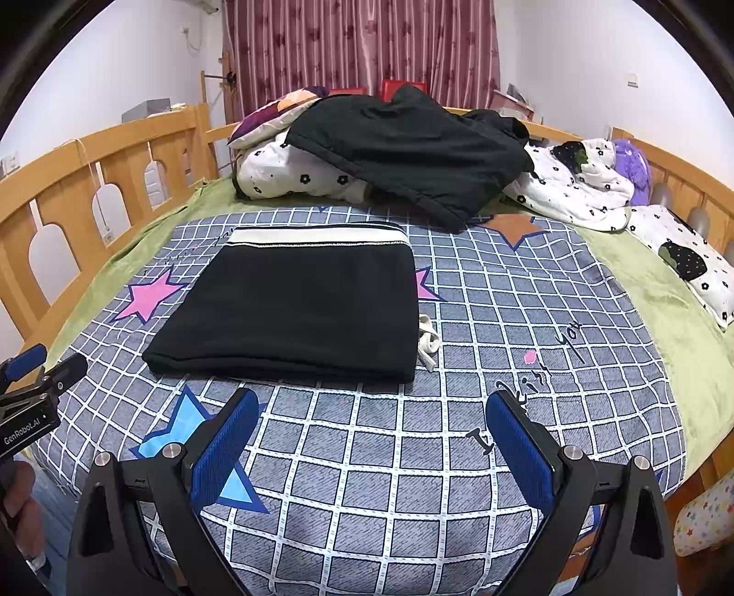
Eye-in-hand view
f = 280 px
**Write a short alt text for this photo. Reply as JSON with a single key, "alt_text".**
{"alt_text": "Robot gripper jaws with blue pads in front of a wooden-framed bed, where a piece of black fabric lies on a checked cover with stars."}

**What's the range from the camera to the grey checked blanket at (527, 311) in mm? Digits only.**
360

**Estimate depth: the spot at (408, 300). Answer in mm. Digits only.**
313

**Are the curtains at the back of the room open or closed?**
Closed

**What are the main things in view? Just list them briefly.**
Bed, checked cover, black cloth items, spotted bedding, curtains, gripper jaws

